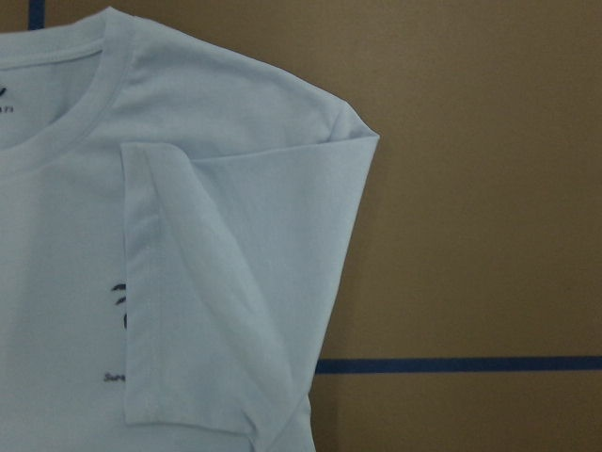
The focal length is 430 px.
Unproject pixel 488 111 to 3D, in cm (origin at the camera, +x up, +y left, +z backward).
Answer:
(8.1, -13.4, -31.3)

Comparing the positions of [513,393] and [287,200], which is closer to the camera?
[287,200]

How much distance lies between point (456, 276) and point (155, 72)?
249 millimetres

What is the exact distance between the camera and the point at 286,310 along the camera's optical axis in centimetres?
29.2

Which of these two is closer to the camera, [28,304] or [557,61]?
[28,304]

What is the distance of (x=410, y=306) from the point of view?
1.012 feet

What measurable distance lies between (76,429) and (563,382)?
1.133 feet

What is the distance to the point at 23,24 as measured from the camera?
0.946ft

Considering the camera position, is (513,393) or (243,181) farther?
(513,393)

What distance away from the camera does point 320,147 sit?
0.961 ft

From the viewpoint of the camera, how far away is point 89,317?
29.3cm

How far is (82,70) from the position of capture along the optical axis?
0.285 meters

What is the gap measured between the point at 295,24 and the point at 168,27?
85mm

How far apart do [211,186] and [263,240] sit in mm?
51

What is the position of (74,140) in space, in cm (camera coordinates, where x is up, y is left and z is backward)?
(5.5, 15.0, -28.7)

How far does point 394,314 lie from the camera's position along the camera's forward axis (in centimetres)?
30.8

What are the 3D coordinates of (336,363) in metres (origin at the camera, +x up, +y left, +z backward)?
(-0.098, -0.024, -0.306)

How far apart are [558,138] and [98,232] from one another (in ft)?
1.084

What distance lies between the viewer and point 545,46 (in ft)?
1.032

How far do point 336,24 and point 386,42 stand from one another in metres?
0.037

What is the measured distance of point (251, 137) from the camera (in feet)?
0.965
